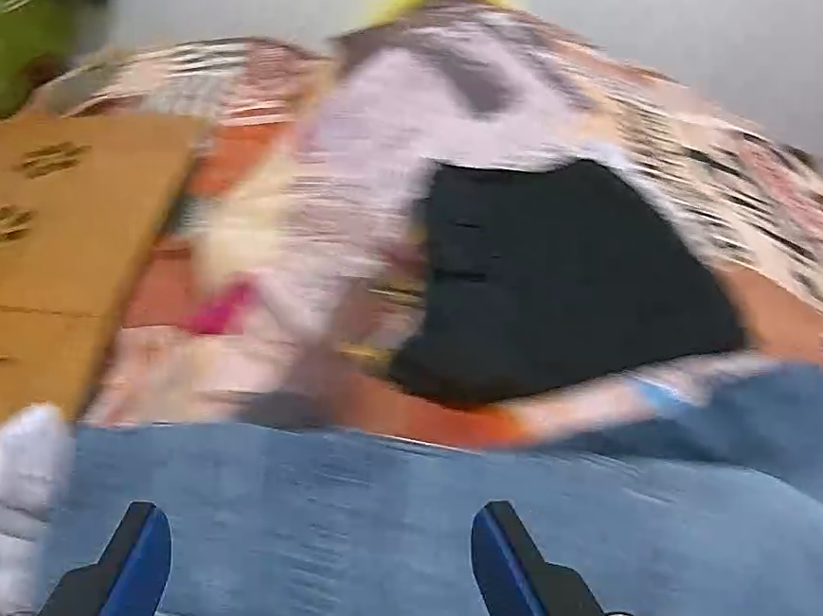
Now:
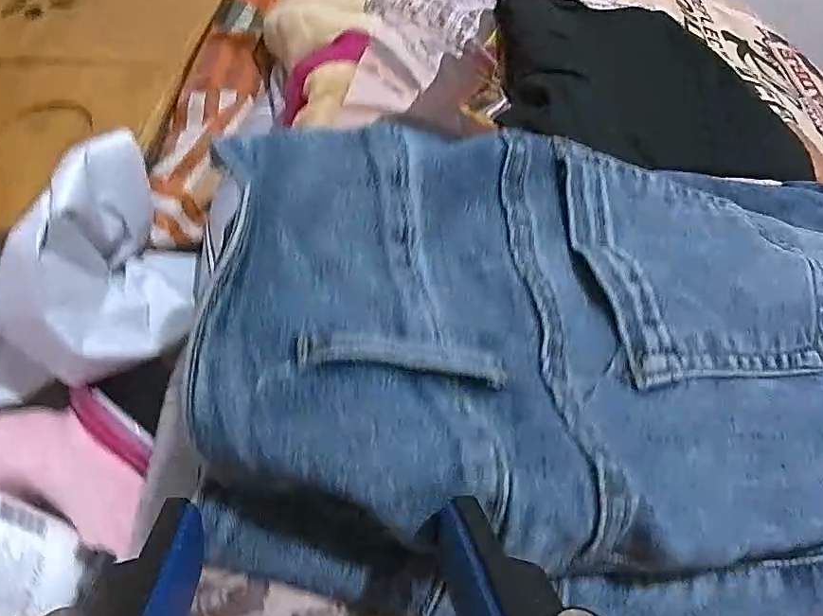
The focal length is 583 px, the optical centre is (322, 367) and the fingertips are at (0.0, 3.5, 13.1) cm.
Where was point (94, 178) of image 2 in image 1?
[14, 458]
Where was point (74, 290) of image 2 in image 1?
[6, 554]
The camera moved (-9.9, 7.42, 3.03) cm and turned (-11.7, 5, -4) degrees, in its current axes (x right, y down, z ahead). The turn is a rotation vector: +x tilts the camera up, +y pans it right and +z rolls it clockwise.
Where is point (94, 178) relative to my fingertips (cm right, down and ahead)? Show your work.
Same point in image 1: (14, 458)
Lens distortion: too large to triangulate
Estimated depth: about 27.6 cm
Right of the camera: about -11.9 cm
Down from the camera: about -9.8 cm
From the fingertips = (right, down, depth) - fingertips = (-11.9, -9.8, 27.6) - (0.0, 3.5, 13.1) = (-11.9, -13.3, 14.5) cm
Would the fingertips close on that exact spot? no
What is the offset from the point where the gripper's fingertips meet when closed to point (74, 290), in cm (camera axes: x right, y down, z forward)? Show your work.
Same point in image 1: (6, 554)
Lens distortion: too large to triangulate
Estimated depth: about 27.1 cm
Right of the camera: about -12.4 cm
Down from the camera: about -3.8 cm
From the fingertips = (right, down, depth) - fingertips = (-12.4, -3.8, 27.1) - (0.0, 3.5, 13.1) = (-12.4, -7.3, 14.0) cm
Would the fingertips close on that exact spot? no
